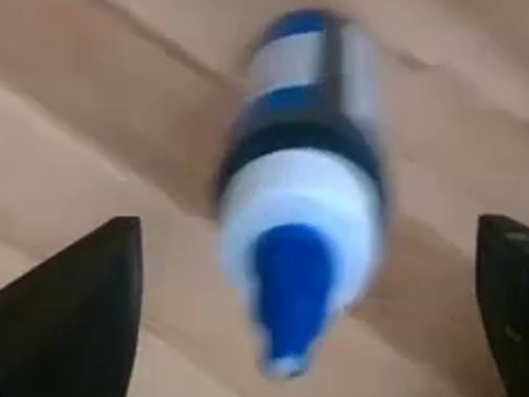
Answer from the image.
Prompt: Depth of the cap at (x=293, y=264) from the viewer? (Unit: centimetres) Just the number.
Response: 11.6

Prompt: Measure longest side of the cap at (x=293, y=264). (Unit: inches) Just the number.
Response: 0.9

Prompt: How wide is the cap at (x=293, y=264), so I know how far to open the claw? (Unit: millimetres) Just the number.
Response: 11

